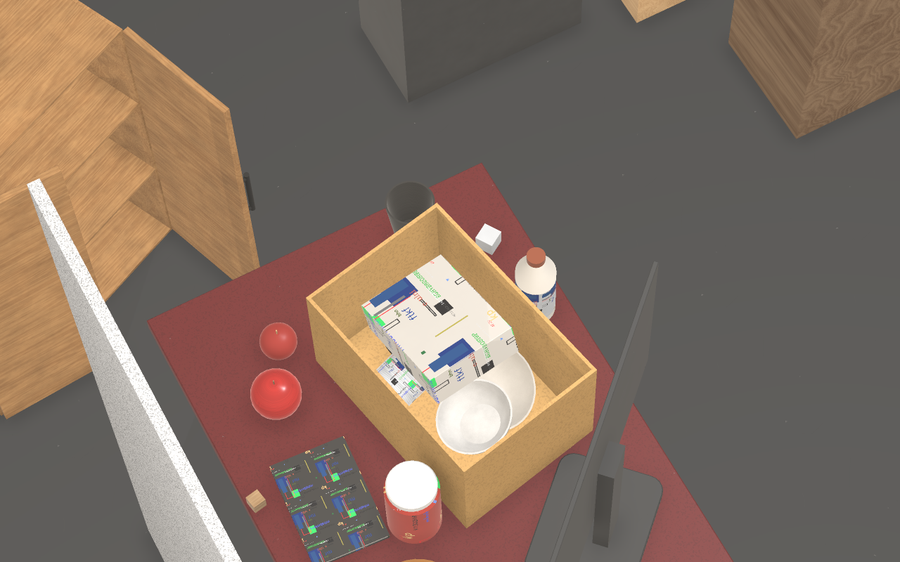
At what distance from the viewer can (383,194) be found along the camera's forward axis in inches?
196.63

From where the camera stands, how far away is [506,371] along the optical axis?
12.661 feet

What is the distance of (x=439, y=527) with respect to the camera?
3.774 m

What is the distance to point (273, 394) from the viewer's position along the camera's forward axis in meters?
3.817

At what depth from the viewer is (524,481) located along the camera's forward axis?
3810 mm

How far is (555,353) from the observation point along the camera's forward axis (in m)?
3.753

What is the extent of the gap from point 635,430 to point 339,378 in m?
0.477

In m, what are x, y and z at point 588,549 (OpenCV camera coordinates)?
(0.213, 0.415, 3.750)

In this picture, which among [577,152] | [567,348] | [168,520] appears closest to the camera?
[567,348]

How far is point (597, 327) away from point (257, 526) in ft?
4.065

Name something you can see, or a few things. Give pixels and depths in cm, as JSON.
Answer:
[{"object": "box", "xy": [440, 328], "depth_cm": 370.7}, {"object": "bowl", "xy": [474, 417], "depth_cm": 376.6}]

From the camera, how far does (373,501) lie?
3796 mm

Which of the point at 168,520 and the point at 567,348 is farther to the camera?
the point at 168,520

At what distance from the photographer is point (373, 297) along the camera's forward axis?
377.8cm

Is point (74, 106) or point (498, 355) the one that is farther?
point (74, 106)

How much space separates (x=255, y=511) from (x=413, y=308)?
0.405 m

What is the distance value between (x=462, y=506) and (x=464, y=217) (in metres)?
0.554

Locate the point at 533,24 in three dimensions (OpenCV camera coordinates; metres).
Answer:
(0.174, -0.537, 5.083)
